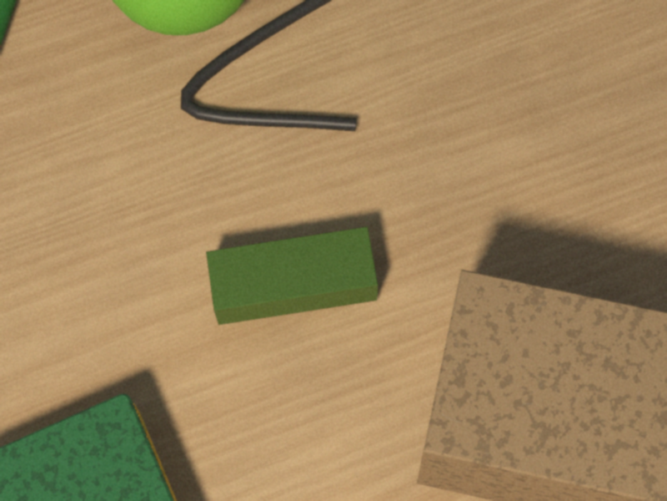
From where this photo was taken, how far away is the spot at pixel (328, 275)? No need to be exact. Spell it out. -> Five hundred seventy-seven millimetres
At what distance from the camera does the spot at pixel (602, 327) appear? No need to be exact. Spell it out. -> Five hundred twenty-three millimetres
distance camera the block at (292, 275)
No need to be exact. Spell it out. -> Five hundred seventy-eight millimetres
Give the depth of the spot at pixel (381, 483) relative to the camera. No need to be exact. Spell it out. -> Five hundred seventy-one millimetres
Give me the range from the camera to the spot at pixel (437, 485). No need to be exact. Spell it out. -> Five hundred sixty-four millimetres
